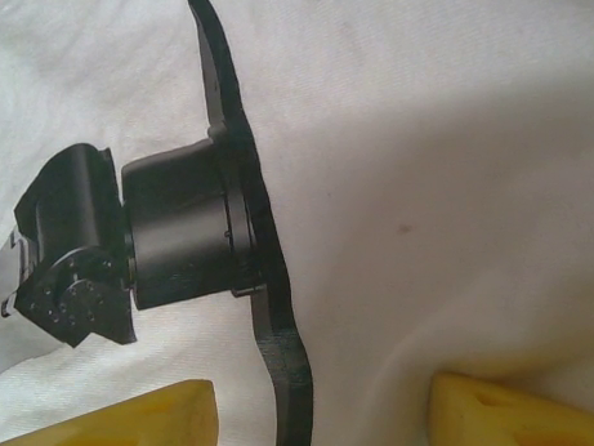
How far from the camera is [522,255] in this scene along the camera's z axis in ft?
0.296

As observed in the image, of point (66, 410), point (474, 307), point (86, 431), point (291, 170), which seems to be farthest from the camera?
point (66, 410)

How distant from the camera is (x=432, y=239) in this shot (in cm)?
9.9

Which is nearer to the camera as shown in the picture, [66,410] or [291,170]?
[291,170]

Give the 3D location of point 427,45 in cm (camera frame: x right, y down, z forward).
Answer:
(2.7, -3.7, 10.4)

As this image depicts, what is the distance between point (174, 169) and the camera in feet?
0.445

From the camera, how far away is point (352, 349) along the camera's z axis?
0.106 meters

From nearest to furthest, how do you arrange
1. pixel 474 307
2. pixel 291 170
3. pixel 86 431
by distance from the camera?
pixel 86 431 → pixel 474 307 → pixel 291 170

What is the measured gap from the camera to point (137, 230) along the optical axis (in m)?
0.140

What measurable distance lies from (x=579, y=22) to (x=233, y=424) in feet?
0.361

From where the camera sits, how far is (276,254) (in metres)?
0.118

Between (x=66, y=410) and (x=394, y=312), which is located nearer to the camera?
(x=394, y=312)

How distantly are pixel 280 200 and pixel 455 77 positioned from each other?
0.153ft

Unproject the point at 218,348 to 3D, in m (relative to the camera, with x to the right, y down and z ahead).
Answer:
(-0.019, 0.030, 0.124)

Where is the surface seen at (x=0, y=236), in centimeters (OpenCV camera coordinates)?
(-10.2, 0.5, 17.7)

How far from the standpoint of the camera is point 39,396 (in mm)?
155

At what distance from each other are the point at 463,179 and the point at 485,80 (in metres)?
0.020

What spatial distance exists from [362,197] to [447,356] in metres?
0.036

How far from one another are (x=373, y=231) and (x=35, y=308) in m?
0.109

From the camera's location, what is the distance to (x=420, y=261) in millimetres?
100

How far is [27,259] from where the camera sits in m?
0.160

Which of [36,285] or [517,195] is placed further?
[36,285]

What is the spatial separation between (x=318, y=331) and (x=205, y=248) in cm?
3.7
